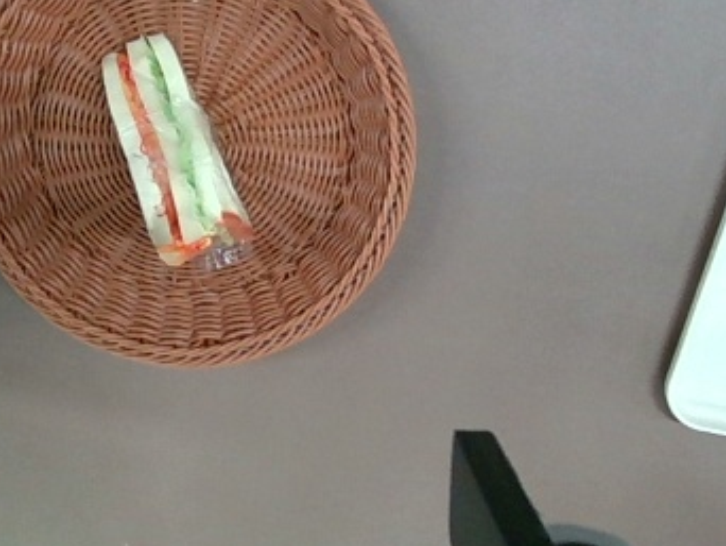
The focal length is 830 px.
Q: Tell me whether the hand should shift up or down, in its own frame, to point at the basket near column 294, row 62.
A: up
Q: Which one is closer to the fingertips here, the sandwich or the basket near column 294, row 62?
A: sandwich
